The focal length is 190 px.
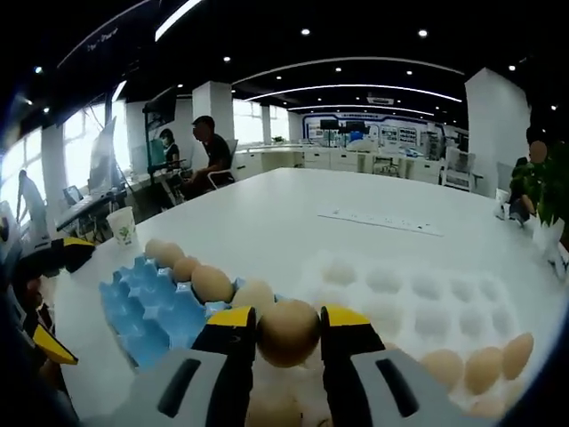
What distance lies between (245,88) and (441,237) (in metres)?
5.97

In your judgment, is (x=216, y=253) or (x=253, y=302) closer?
(x=253, y=302)

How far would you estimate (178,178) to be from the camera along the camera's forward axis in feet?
6.58

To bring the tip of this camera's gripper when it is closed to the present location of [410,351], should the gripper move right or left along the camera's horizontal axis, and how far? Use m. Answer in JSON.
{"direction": "right", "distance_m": 0.083}

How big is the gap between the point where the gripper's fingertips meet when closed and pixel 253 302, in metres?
0.05

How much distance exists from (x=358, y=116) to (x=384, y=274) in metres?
7.17

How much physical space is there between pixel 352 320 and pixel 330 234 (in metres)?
0.27

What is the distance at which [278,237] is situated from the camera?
350mm

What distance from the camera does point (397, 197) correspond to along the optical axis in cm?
51.8

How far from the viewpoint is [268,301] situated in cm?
15.3

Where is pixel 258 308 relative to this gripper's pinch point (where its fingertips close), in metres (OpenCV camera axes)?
(-0.036, 0.020, 0.020)

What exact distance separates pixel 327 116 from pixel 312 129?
775mm

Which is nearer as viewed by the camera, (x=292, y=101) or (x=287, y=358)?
(x=287, y=358)

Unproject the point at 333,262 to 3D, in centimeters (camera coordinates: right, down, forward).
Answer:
(5.5, 5.0, 21.4)

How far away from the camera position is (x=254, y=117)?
580.6cm

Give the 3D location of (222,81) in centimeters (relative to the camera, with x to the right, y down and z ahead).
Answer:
(-158.4, -340.1, 345.0)

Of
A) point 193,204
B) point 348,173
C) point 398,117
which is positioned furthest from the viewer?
point 398,117

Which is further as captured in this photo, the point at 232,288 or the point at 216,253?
the point at 216,253

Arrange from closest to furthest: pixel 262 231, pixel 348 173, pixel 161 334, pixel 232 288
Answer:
pixel 161 334 < pixel 232 288 < pixel 262 231 < pixel 348 173

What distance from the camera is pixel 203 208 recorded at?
52.6 centimetres

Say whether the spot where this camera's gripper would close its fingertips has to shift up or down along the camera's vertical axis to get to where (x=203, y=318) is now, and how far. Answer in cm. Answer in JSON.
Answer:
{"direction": "down", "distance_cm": 3.6}

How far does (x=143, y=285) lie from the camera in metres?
0.18

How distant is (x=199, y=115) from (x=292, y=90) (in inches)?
114.70

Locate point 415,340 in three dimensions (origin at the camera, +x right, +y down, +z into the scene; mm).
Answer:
(104, 97, 102)

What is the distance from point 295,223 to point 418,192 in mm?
514

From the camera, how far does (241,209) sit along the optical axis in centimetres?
49.6

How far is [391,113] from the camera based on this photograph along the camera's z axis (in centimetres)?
514.5
